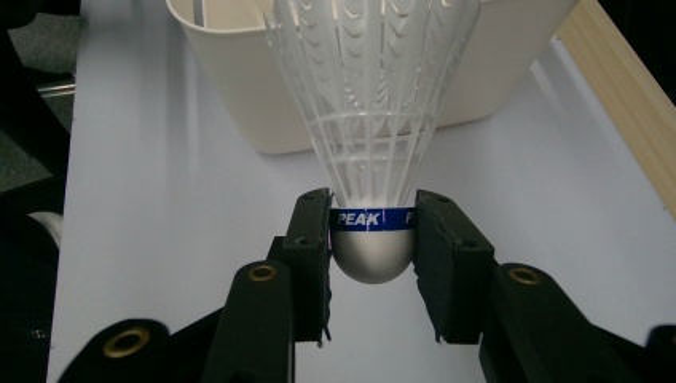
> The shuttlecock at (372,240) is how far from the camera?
Roughly 3.6 in from the viewpoint.
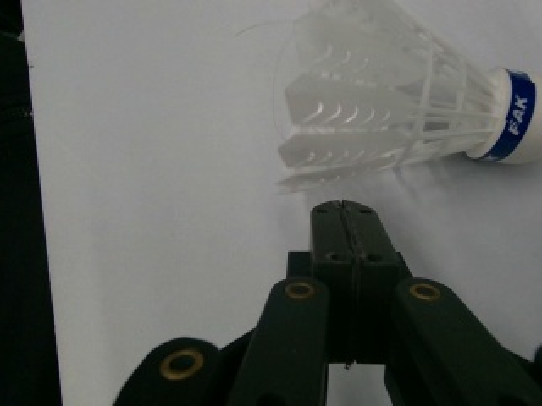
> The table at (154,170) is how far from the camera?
Roughly 5.6 in from the viewpoint.
